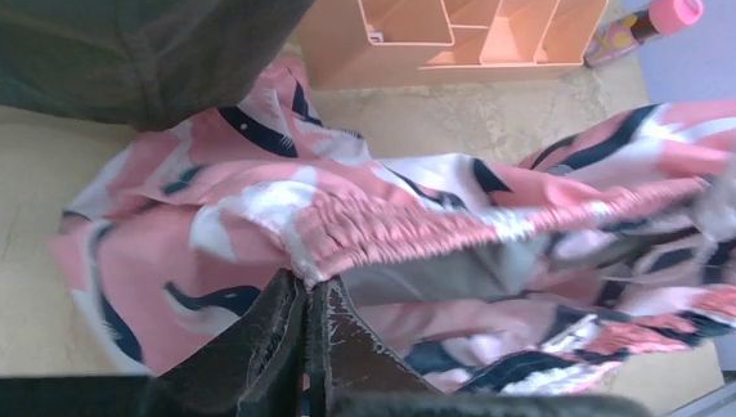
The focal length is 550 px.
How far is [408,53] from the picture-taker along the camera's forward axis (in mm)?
428

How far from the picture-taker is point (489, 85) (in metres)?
0.579

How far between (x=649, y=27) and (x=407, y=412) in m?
0.685

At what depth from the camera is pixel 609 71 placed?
71.5 cm

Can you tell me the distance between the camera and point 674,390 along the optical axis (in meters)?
0.649

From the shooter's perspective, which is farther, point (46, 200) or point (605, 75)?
point (605, 75)

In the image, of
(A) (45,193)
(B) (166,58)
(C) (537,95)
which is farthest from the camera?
(C) (537,95)

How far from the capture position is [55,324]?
320mm

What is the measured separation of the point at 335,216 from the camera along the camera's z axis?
5.81 inches

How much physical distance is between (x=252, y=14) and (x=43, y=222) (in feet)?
0.669

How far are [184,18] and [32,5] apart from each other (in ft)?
0.179

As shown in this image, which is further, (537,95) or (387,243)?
(537,95)

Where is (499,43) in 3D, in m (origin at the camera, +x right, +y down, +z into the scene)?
(0.134, -0.169, 0.565)

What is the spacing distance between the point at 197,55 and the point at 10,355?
0.206 meters

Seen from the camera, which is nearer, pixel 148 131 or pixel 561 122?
pixel 148 131

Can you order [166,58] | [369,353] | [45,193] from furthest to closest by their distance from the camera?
[45,193], [166,58], [369,353]

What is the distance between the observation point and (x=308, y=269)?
0.135m

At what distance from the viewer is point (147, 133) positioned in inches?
13.41

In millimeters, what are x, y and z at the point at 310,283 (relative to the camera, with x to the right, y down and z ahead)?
(-13, 17, 128)

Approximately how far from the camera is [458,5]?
49.8 cm

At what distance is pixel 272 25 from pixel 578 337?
0.591ft

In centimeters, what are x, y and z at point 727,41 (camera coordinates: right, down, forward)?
(44.4, -20.7, 69.4)

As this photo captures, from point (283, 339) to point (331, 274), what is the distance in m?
0.041
